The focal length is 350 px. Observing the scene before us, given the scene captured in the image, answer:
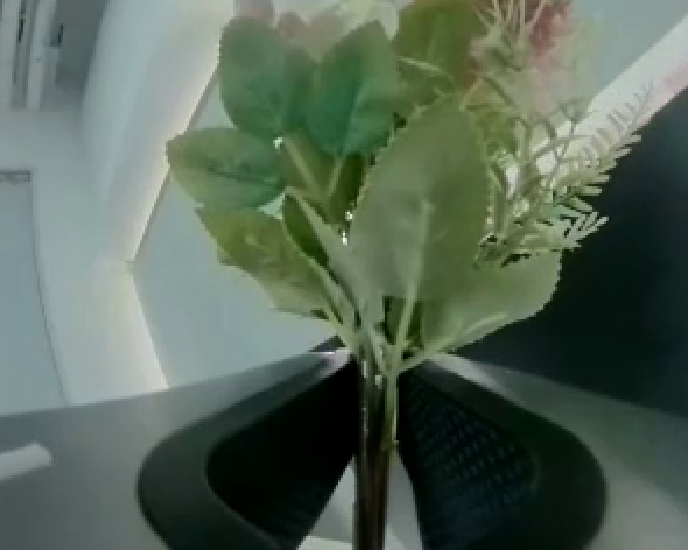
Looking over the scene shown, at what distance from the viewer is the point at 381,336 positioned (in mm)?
100

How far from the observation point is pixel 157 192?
116.6cm

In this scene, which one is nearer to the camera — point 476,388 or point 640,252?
point 476,388

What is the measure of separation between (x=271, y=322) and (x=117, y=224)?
91.7 centimetres

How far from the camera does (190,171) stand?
0.101 m

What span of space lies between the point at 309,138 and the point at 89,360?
1685 millimetres

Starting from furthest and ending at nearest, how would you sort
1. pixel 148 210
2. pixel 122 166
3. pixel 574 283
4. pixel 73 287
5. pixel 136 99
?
pixel 73 287 > pixel 148 210 > pixel 122 166 > pixel 136 99 > pixel 574 283

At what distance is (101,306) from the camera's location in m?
1.451

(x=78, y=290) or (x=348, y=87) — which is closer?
(x=348, y=87)

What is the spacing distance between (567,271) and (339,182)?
4.98 inches

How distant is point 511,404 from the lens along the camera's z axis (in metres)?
0.071

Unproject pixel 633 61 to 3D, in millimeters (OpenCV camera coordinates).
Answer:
(319, -217, 259)

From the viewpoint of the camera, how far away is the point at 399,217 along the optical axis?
85 millimetres

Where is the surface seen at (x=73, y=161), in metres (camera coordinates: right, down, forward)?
(-1.419, -0.496, 1.554)

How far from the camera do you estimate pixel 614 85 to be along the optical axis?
0.282 meters

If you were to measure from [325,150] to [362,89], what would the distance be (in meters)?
0.020

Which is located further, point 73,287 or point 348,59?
point 73,287

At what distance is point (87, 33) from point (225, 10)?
1.606 m

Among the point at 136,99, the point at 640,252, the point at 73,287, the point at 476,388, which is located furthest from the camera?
the point at 73,287

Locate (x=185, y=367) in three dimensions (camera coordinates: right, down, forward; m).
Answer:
(-0.549, 0.335, 1.229)

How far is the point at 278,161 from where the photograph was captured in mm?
96

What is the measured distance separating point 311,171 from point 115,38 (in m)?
1.440

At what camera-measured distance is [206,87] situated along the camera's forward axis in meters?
0.814
